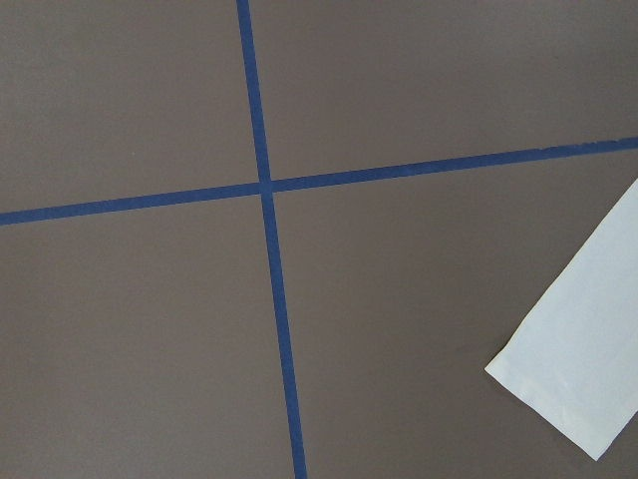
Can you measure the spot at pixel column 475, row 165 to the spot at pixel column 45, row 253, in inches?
14.2 in

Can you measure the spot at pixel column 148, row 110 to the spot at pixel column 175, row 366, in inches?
8.3 in

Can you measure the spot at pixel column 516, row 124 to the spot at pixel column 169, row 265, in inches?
12.2 in

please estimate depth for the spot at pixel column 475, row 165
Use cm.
38.4 cm

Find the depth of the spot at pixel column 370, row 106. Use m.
0.382 m

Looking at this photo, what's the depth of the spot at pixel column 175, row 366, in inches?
15.0 in

